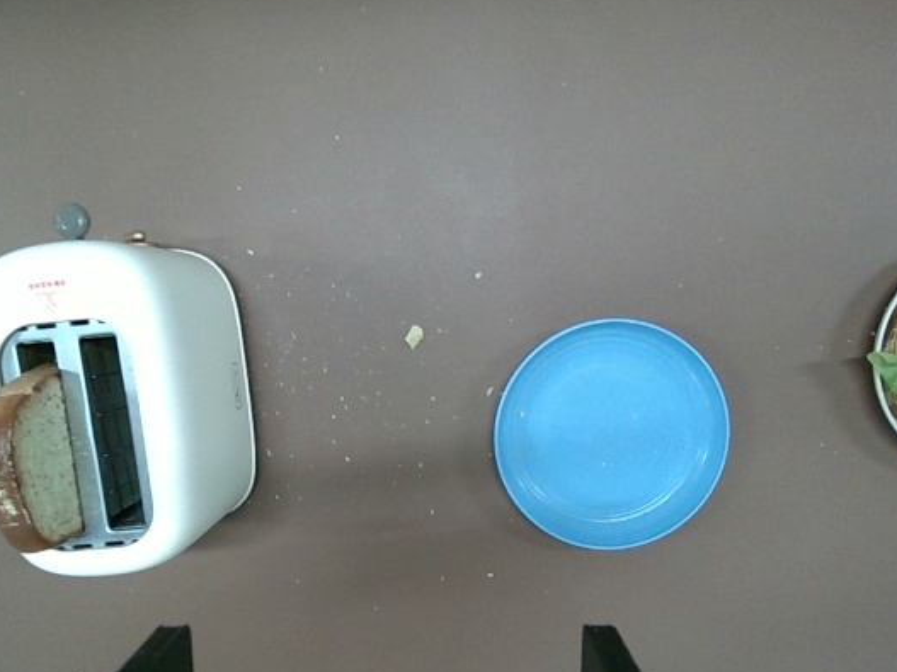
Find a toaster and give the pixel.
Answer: [181, 400]
